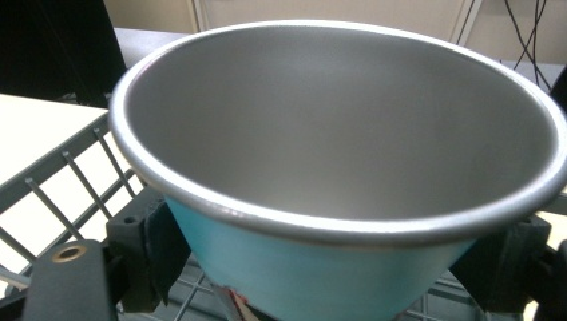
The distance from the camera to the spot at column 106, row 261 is 63 mm.
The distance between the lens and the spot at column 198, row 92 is 78 mm.
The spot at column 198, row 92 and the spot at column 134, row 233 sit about 38 mm from each other.
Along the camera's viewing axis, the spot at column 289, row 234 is 35 mm out.
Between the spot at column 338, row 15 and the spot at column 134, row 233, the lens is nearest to the spot at column 134, row 233.
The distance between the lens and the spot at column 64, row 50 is 1152 mm.
